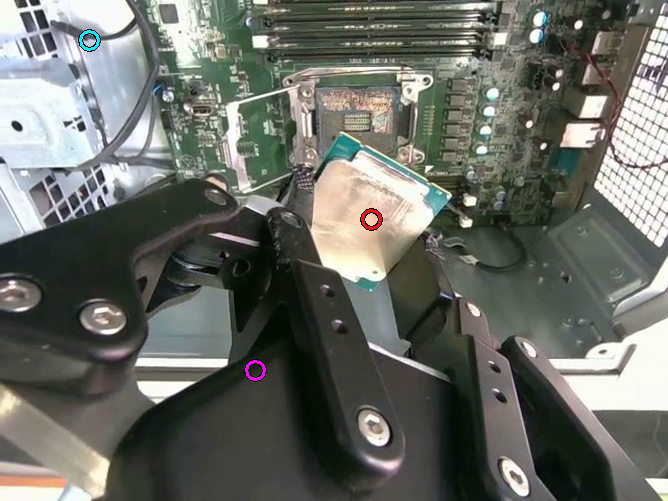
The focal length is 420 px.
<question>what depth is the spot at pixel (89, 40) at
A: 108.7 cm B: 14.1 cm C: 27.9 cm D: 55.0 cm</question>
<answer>C: 27.9 cm</answer>
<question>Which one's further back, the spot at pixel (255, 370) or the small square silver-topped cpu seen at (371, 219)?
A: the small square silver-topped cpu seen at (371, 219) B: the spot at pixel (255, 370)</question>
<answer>A: the small square silver-topped cpu seen at (371, 219)</answer>
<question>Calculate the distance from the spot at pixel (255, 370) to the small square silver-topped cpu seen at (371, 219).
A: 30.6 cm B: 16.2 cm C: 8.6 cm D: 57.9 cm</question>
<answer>C: 8.6 cm</answer>
